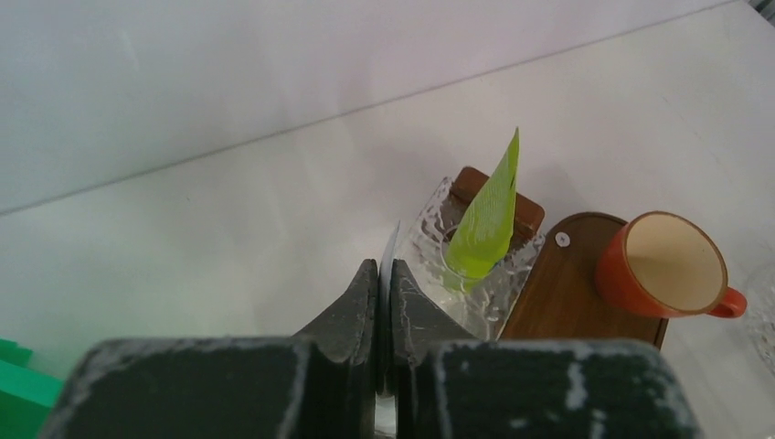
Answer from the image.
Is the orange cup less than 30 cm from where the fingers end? Yes.
